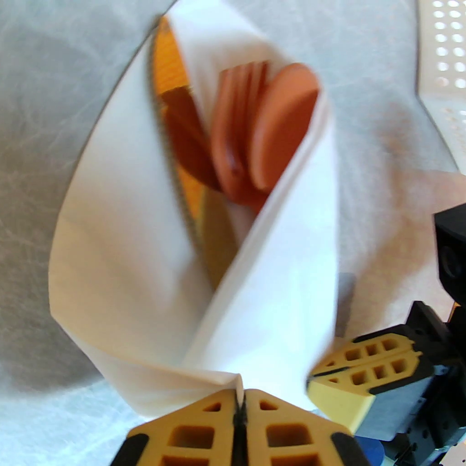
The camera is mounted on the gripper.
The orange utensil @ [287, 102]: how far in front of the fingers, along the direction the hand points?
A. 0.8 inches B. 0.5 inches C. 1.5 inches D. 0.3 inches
C
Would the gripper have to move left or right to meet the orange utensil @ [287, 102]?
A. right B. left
A
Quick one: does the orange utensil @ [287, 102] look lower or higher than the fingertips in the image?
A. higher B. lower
A
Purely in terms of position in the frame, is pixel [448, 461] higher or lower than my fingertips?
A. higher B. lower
B
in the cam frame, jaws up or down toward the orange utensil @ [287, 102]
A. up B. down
A
